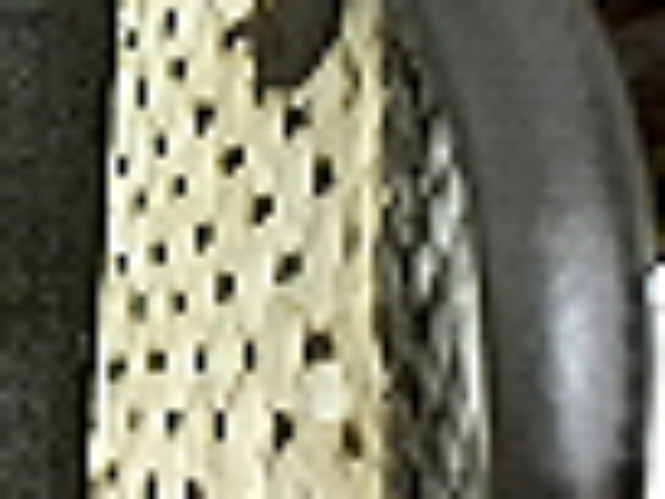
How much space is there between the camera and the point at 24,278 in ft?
0.93

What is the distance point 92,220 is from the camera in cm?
29.6

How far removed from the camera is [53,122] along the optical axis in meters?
0.29

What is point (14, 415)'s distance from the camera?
280 millimetres
